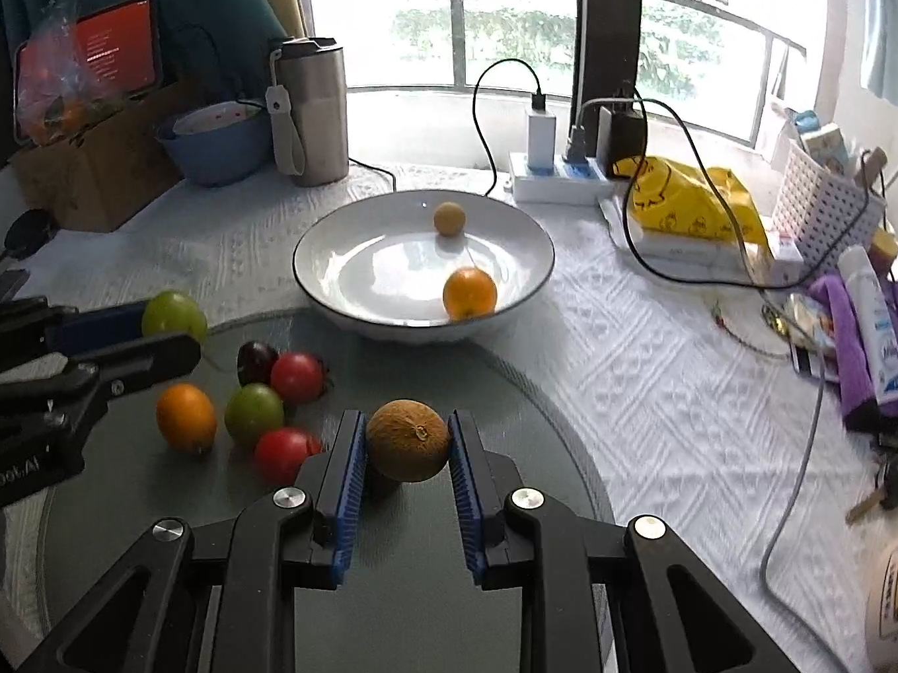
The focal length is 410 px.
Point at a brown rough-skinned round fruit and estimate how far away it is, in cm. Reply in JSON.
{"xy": [410, 439], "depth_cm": 10.7}
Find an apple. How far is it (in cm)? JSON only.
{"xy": [174, 316], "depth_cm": 14.1}
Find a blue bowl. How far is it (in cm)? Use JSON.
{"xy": [217, 144], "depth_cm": 39.4}
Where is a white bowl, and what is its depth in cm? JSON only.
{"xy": [345, 253], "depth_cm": 30.7}
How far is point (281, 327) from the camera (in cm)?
26.0
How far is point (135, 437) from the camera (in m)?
0.20
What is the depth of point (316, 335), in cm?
25.2
